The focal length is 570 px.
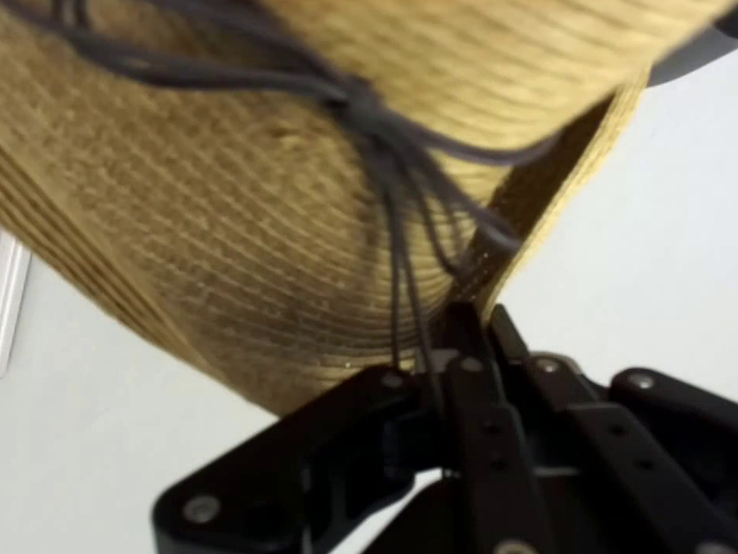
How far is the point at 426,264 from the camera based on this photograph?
14.0cm

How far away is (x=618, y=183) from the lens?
1.767ft

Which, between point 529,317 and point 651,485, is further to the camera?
point 529,317

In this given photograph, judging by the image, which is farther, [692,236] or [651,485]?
[692,236]

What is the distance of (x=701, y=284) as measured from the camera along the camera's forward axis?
551 millimetres

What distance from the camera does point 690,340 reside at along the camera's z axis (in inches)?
22.32

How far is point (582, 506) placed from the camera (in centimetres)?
8.8

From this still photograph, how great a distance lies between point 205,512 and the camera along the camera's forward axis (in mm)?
84

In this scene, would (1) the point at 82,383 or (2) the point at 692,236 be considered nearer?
(2) the point at 692,236

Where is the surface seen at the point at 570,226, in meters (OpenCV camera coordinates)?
(0.196, -0.050, 0.555)

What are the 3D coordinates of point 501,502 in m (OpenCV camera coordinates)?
(0.018, 0.031, 0.078)

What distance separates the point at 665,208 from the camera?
0.538 meters

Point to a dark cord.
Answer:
(362,106)

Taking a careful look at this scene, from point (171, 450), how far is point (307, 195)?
2.282ft

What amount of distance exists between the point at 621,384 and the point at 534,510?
54 mm

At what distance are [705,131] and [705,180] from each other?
0.045 metres

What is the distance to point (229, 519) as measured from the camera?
83 mm

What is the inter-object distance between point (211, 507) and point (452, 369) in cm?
6.0
